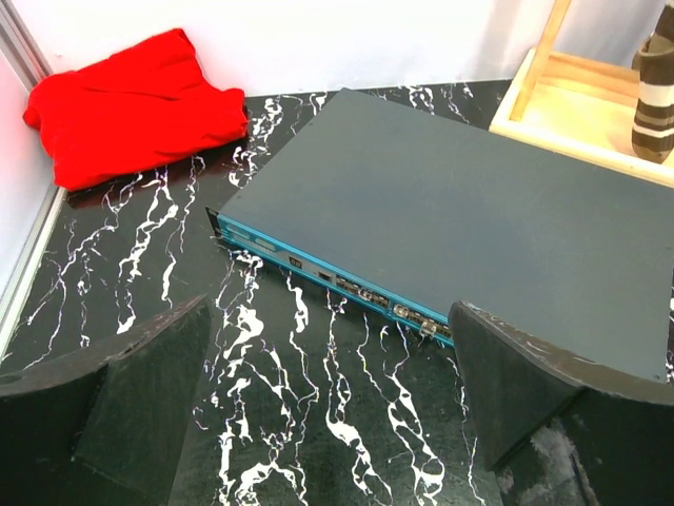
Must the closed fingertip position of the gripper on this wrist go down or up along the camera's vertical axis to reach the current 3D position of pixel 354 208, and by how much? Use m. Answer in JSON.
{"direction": "up", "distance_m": 0.072}

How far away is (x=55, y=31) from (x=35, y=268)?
328mm

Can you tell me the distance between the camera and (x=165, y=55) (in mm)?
559

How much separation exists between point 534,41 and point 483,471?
24.89 inches

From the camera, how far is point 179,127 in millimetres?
554

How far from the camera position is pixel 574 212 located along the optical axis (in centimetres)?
44.5

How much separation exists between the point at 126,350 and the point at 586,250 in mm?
440

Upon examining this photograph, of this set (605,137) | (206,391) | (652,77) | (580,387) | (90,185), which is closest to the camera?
(580,387)

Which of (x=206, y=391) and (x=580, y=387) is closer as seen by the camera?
(x=580, y=387)

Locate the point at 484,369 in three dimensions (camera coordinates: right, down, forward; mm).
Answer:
(42, 32, 118)

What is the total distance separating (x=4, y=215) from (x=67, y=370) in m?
0.550

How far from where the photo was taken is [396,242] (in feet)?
1.378

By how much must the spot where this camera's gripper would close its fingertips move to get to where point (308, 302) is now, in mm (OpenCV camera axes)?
(-30, 28, 279)

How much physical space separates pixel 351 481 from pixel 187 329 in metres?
0.265

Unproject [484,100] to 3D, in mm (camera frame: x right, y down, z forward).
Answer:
(233, -249, 651)

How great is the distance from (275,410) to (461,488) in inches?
6.53

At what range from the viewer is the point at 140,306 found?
1.395 feet

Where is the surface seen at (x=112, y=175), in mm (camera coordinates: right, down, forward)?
(-292, -105, 525)

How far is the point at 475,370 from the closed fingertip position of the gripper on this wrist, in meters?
0.052

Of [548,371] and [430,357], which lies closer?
[548,371]

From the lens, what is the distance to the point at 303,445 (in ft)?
1.130

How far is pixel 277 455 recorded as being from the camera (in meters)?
0.339

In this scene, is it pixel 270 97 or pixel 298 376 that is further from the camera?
pixel 270 97

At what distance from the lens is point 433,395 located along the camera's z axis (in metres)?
0.369

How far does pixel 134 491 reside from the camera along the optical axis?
9.2cm

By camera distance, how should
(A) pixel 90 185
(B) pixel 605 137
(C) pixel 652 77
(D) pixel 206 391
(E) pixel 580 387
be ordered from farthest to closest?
(B) pixel 605 137, (A) pixel 90 185, (C) pixel 652 77, (D) pixel 206 391, (E) pixel 580 387

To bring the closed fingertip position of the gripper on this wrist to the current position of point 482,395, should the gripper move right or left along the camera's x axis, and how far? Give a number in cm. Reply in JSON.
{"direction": "right", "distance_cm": 4.4}
